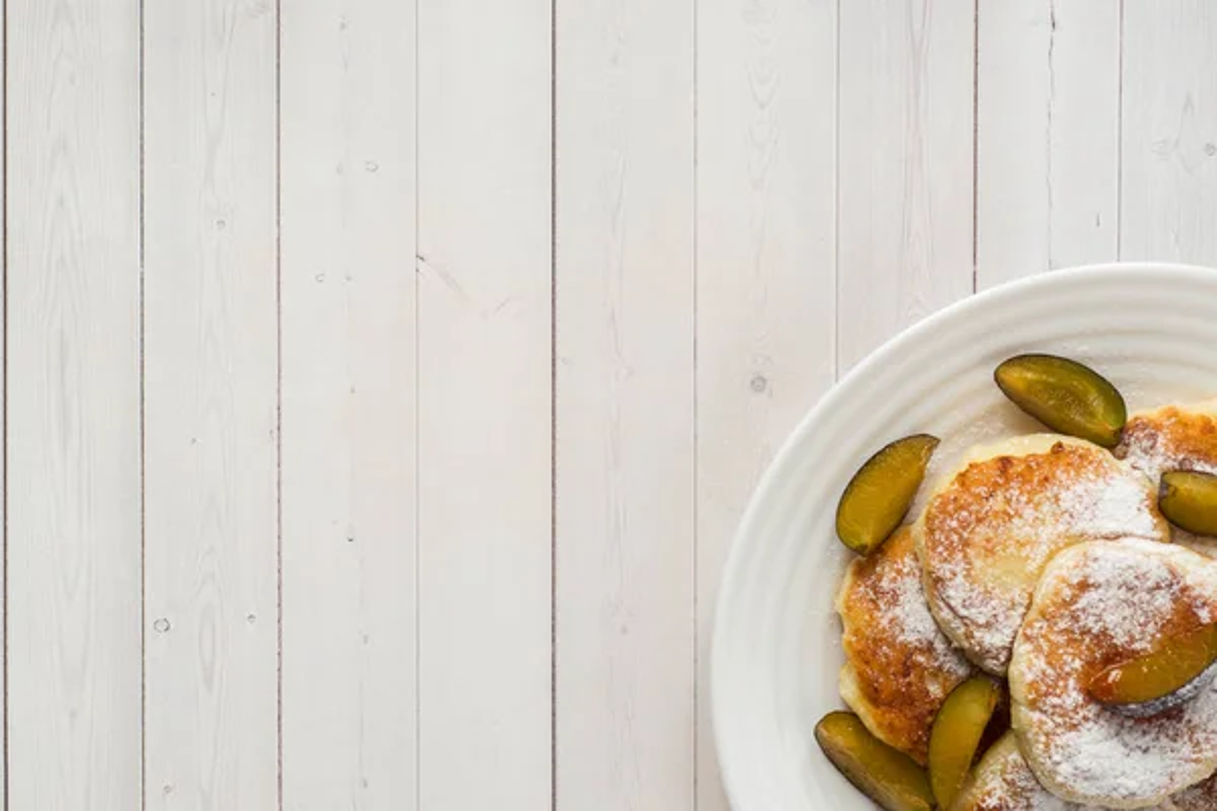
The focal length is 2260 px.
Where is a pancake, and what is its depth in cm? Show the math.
Position in the image: (1019, 532)
Endpoints: (929, 607), (1110, 455)
Span in pixels = sqrt((1110 - 929)**2 + (607 - 455)**2) = 236 px
Real span ~ 7.1 cm
Distance = focal length * real span / span in pixels = 2260 * 7.1 / 236 = 68.0 cm
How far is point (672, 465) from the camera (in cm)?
74.4
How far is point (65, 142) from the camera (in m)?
0.752
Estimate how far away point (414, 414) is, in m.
0.748
